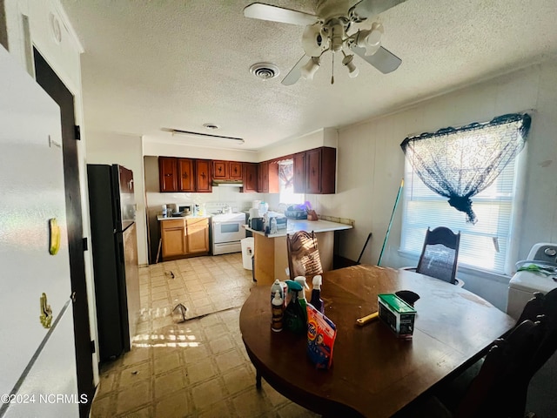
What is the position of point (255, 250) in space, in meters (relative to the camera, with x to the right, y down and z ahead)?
(-0.35, 0.63, 3.38)

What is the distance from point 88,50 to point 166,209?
3386 mm

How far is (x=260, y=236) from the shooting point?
322 centimetres

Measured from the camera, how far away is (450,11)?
4.19 feet

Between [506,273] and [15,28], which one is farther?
[506,273]

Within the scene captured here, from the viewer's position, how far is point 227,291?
3150 millimetres

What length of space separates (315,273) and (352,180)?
1951 mm

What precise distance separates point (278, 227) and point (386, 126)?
1.97 m

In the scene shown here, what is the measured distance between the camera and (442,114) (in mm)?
2385

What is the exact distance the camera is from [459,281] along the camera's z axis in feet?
6.75

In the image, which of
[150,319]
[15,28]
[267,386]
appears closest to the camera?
[15,28]

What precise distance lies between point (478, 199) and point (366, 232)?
4.42ft

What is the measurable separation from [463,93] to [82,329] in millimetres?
3765

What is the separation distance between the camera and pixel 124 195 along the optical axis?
1.94m

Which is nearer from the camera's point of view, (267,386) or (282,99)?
(267,386)

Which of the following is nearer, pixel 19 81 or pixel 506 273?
pixel 19 81

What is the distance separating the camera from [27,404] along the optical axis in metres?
0.51

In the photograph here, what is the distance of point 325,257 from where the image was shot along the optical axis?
351 centimetres

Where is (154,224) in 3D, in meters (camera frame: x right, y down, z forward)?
(-2.65, 0.33, 4.73)

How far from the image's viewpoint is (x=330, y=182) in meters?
3.67

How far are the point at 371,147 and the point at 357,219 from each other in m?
1.08

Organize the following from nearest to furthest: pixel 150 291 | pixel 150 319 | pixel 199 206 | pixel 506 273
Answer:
pixel 506 273
pixel 150 319
pixel 150 291
pixel 199 206

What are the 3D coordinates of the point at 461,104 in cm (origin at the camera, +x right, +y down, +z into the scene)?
(186, -106, 224)
